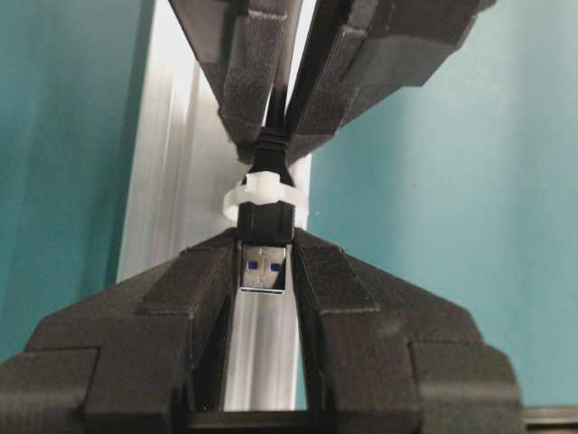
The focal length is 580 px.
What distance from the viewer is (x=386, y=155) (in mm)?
231

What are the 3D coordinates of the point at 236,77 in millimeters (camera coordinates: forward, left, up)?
(113, 8, 27)

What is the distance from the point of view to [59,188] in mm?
216

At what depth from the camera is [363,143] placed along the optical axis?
0.231m

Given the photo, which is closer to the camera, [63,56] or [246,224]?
[246,224]

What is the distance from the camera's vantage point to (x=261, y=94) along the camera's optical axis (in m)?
0.119

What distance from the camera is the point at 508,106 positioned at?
0.242 meters

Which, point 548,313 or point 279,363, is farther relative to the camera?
point 548,313

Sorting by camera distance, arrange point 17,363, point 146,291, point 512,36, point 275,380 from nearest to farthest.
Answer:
point 17,363, point 146,291, point 275,380, point 512,36

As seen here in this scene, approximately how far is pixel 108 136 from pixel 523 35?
0.182 meters

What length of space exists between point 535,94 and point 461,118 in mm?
36

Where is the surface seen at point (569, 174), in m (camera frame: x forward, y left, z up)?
(0.237, -0.120, 0.016)

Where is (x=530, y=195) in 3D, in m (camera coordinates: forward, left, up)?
(0.233, -0.102, 0.007)

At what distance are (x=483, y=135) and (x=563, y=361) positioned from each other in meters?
0.094

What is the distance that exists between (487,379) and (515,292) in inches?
6.45

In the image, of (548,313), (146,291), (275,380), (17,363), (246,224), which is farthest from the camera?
(548,313)

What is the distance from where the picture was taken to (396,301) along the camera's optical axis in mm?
91

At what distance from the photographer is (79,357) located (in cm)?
7.7

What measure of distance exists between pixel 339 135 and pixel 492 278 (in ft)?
0.269

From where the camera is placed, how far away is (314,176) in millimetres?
225

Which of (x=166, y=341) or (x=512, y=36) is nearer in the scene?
(x=166, y=341)

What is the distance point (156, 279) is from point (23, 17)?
0.584ft

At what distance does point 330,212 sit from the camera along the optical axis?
8.77 inches
